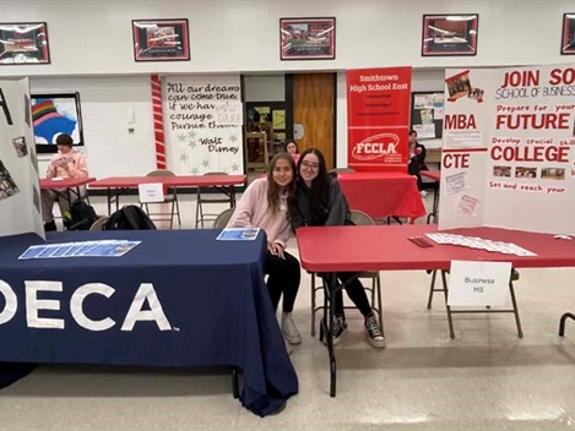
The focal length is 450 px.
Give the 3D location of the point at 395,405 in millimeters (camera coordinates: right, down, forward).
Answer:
(489, 866, 2062)

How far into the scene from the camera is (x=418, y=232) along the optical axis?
8.12 ft

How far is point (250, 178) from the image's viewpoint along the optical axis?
28.5 feet

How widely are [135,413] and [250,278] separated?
0.82 metres

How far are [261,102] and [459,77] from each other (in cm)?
634

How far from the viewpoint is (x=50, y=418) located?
1975mm

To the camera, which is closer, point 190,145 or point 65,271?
point 65,271

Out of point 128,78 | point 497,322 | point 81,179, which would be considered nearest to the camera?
point 497,322

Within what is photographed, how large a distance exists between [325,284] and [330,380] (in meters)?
0.49

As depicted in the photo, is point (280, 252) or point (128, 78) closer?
point (280, 252)

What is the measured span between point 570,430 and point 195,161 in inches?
275

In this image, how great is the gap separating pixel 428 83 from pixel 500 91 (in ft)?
18.8

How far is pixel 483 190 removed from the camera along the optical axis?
2.48 metres

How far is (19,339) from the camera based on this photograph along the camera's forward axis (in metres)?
1.98

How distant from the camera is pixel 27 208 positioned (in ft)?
7.95

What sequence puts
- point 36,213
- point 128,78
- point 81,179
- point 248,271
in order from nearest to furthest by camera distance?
point 248,271 < point 36,213 < point 81,179 < point 128,78

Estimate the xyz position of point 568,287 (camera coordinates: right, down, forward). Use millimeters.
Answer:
(2163, 553, 3537)

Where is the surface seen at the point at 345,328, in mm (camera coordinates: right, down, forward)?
(349, 690, 2754)

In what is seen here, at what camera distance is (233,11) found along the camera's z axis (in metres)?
7.18

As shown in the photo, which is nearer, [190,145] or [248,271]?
[248,271]

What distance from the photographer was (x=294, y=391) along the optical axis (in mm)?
2082

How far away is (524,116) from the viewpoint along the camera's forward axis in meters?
2.35

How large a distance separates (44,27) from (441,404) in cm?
786
